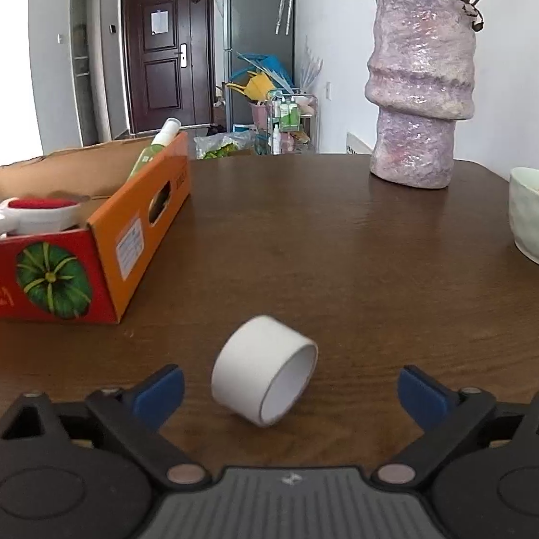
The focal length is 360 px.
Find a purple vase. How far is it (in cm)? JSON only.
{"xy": [421, 62], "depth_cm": 30.9}
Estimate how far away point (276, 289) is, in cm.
24.1
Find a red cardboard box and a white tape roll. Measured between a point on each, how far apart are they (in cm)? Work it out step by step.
Red cardboard box: pixel (84, 272), depth ≈ 18.0 cm
White tape roll: pixel (263, 368), depth ≈ 13.3 cm
Difference in the image plane ≈ 11.4 cm
Depth difference = 18.0 − 13.3 = 4.7 cm
Straight-line distance = √(difference in the image plane² + depth difference²) = √(11.4² + 4.7²) = 12.3 cm
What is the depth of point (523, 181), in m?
0.296
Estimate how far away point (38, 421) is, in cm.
6.6
